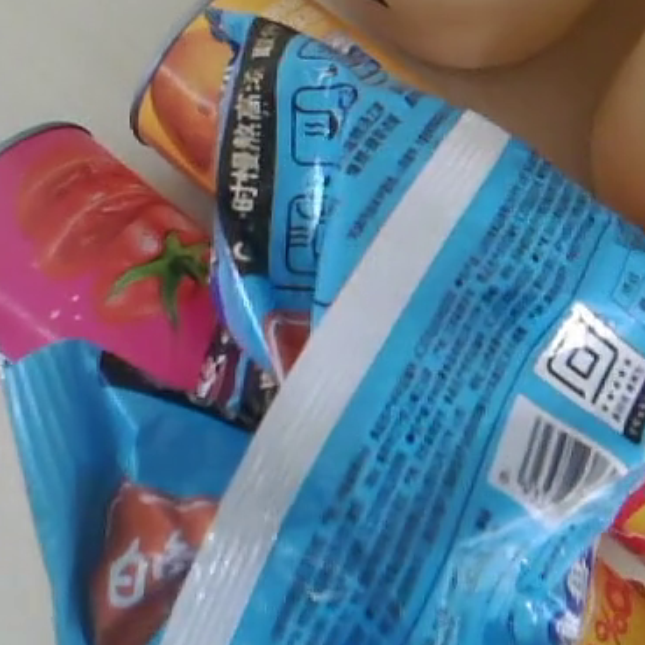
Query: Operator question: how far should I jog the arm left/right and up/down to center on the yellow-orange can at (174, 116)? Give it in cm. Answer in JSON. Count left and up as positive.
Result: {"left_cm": 4.7, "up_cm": 1.7}
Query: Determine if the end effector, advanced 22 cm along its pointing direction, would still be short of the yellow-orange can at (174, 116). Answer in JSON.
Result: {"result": false}
